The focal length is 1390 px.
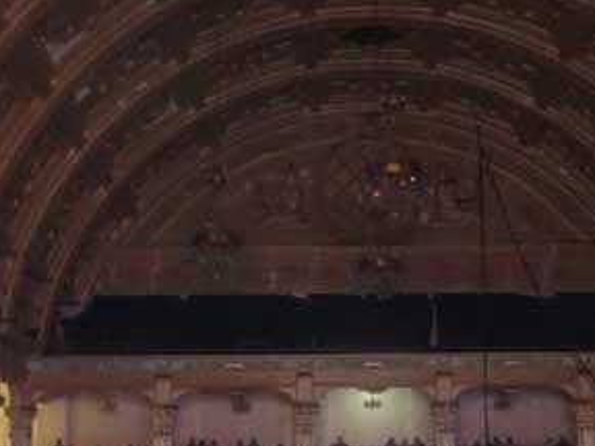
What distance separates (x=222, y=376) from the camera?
132 ft

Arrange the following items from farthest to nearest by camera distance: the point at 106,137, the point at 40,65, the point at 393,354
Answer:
the point at 393,354 → the point at 106,137 → the point at 40,65

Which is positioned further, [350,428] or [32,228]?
[350,428]

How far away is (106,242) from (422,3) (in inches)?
541

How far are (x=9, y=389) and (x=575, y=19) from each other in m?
18.3

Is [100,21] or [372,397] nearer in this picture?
[100,21]

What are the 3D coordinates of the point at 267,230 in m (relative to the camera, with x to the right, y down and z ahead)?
(-0.91, 0.22, 42.84)

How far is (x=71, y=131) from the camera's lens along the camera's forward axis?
106 ft

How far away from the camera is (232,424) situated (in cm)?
4419

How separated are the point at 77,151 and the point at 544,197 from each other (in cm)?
1592

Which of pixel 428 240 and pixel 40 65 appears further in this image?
pixel 428 240

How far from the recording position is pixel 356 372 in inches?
1571

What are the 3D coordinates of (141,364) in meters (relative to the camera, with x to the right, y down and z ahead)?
(-4.43, 4.03, 40.01)

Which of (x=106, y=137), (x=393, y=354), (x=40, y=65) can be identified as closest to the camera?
(x=40, y=65)

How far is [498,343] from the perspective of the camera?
1580 inches

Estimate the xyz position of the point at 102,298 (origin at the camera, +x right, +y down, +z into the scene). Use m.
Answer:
(-5.90, 2.28, 42.58)

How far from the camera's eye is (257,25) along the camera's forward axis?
32.6 metres

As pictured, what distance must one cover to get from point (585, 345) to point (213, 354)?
10.8 m

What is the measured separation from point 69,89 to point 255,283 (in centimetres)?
1431

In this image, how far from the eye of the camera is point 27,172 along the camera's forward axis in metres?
32.8

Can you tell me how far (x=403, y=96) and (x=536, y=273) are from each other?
728 centimetres

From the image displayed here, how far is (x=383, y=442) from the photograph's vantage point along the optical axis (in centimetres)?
4427

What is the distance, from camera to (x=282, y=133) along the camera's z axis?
4195cm
